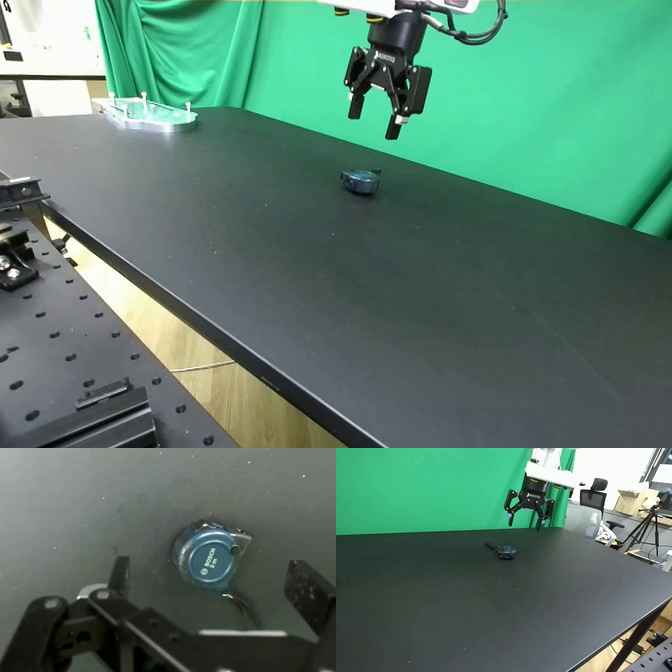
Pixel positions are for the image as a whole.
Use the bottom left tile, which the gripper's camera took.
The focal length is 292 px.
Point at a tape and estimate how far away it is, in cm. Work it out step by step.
Pixel: (211, 557)
Edge pixels: (177, 537), (236, 567)
Apparent span = √((236 - 177)² + (567 - 537)²) = 66 px
Actual span ≈ 6.0 cm
Depth = focal length · actual span / apparent span = 292 · 6.0 / 66 = 26.5 cm
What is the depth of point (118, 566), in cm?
14.0
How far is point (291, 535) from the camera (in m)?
0.298
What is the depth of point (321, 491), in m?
0.285
